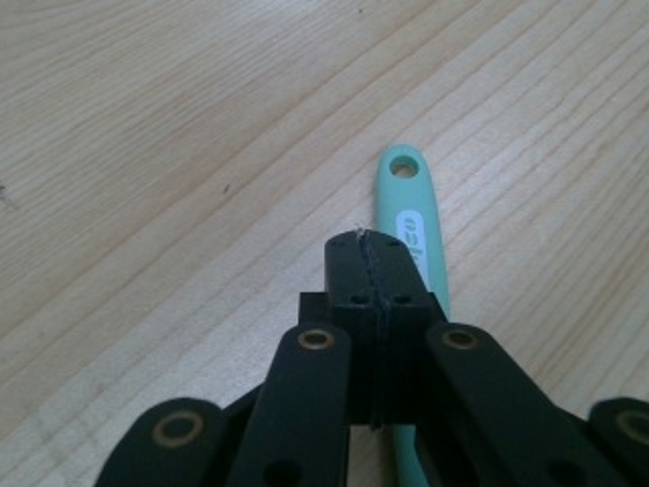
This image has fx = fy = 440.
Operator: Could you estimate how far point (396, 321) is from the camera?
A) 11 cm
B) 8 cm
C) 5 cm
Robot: B)
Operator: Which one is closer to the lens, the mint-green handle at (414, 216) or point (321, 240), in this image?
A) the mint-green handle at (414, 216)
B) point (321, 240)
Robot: A)
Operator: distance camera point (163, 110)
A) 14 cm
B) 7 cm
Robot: A)
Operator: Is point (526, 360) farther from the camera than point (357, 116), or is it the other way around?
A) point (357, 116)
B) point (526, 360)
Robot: A)
